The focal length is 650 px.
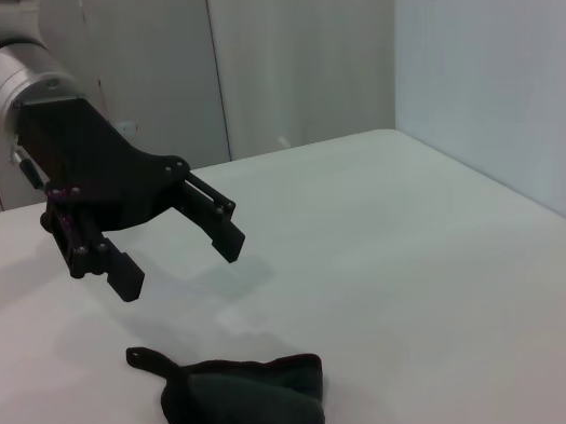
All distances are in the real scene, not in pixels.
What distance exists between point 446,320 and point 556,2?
294 millimetres

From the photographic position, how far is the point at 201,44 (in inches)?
72.99

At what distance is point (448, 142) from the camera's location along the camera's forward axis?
2.458ft

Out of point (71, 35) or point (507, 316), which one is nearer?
point (507, 316)

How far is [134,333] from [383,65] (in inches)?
30.32

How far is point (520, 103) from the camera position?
62.5 cm

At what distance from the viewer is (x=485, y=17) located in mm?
643

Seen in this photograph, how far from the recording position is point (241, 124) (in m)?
1.88

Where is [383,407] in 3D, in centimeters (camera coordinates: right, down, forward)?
(6.3, 12.1, 40.8)

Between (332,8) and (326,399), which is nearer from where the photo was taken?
(326,399)

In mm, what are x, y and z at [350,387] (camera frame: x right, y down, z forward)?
(44, 114, 427)

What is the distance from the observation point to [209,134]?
77.23 inches

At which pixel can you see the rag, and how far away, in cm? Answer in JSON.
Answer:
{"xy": [247, 411], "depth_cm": 38.1}

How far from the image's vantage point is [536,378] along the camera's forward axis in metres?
0.42

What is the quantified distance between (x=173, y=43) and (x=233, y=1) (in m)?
0.23

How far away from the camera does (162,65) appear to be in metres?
1.83

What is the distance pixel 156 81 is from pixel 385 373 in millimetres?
1539

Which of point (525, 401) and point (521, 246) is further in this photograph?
point (521, 246)
